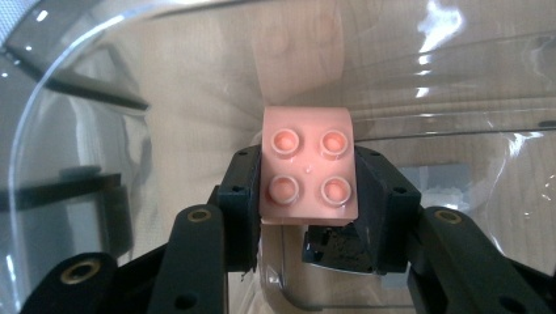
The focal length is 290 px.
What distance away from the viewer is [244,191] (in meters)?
0.076

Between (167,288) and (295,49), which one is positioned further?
(295,49)

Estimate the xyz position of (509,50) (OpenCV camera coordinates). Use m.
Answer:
(0.126, -0.058, 0.153)

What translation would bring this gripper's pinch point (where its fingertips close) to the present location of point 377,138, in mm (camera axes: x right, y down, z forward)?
(47, -17, 49)

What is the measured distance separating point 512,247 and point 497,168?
0.152ft

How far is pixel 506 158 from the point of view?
0.511ft

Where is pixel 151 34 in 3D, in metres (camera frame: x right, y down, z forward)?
(-0.076, -0.074, 0.171)

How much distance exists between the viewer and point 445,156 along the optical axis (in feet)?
0.519

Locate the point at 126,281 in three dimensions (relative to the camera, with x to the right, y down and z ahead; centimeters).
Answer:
(-3.2, 2.7, 6.1)

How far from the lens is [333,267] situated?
152mm

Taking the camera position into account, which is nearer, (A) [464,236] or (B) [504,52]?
(A) [464,236]

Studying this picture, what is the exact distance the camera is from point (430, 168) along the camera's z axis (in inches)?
6.26

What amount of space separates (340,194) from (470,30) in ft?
0.424

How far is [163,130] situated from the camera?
0.570 feet

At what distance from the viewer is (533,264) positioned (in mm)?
159

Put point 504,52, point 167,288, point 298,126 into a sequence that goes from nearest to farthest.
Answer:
point 167,288 < point 298,126 < point 504,52

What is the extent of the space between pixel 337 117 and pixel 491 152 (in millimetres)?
101

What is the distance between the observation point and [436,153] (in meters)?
0.159

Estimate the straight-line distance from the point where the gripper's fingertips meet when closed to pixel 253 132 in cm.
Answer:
6.4

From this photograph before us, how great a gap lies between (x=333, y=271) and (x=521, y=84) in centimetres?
14.8

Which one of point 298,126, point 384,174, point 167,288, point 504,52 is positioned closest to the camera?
point 167,288

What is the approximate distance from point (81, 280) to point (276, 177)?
0.210 ft

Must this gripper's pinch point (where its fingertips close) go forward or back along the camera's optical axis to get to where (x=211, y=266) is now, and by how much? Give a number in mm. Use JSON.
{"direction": "back", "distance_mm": 58}

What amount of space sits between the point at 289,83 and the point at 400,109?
0.212 ft

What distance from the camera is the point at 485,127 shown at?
6.13 inches

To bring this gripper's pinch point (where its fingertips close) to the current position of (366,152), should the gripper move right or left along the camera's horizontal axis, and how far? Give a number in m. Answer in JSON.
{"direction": "right", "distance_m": 0.023}

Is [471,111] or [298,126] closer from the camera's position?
[298,126]
